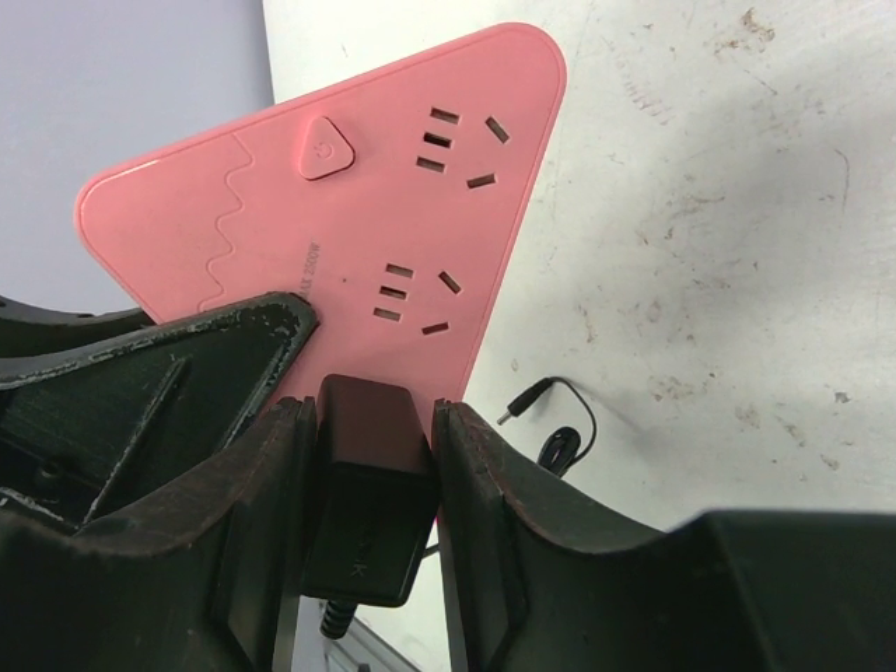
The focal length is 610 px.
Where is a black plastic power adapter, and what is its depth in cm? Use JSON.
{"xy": [375, 482], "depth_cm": 12.2}
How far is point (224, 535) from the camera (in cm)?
7.0
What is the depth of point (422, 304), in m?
0.167
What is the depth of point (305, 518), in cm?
12.8
